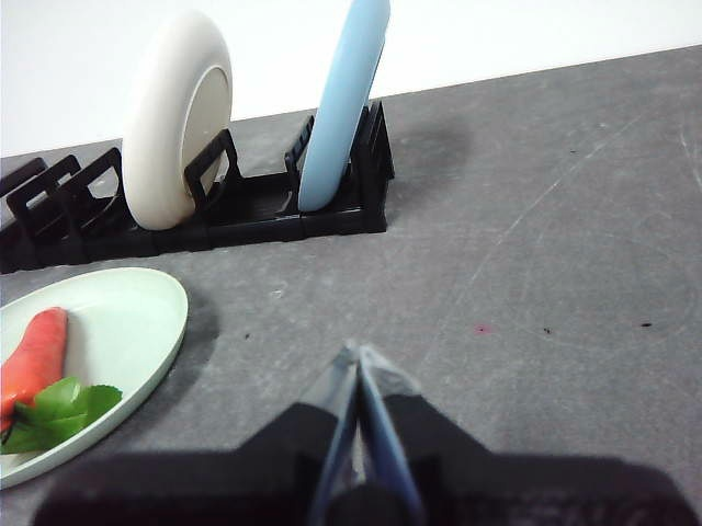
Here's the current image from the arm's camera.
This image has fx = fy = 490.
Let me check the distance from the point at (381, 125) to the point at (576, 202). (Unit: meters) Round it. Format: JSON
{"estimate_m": 0.18}
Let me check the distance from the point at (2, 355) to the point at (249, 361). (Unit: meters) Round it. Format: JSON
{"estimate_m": 0.21}
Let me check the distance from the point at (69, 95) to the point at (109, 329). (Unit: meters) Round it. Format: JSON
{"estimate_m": 0.63}
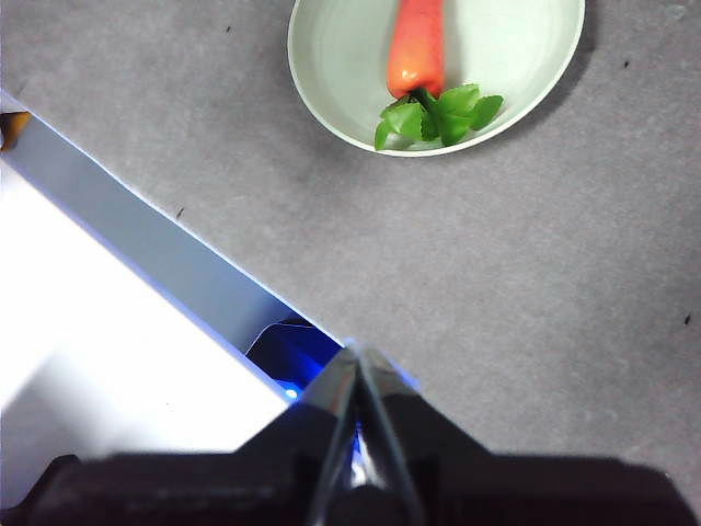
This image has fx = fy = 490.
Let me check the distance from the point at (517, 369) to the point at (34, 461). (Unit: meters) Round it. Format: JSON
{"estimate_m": 0.36}
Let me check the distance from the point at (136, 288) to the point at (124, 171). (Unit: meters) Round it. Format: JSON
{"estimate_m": 0.10}
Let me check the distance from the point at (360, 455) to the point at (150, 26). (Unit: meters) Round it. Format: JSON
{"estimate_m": 0.44}
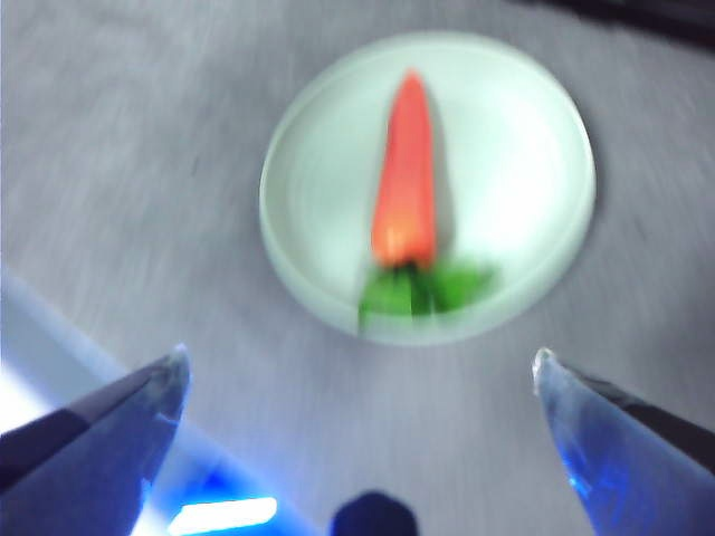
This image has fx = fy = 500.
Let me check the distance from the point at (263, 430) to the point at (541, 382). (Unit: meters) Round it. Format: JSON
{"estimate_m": 0.23}
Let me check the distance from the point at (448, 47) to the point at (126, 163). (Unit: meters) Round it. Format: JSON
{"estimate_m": 0.25}
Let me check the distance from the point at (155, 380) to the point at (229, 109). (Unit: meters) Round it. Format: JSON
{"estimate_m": 0.32}
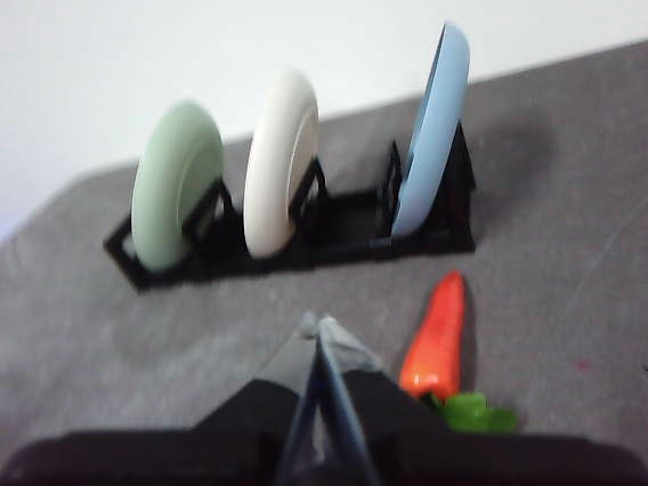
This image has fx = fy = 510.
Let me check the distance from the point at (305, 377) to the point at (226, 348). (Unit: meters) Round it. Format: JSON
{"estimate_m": 0.41}
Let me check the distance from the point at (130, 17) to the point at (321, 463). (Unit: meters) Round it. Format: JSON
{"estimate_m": 0.91}
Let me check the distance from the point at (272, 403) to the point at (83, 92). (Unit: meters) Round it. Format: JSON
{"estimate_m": 1.03}
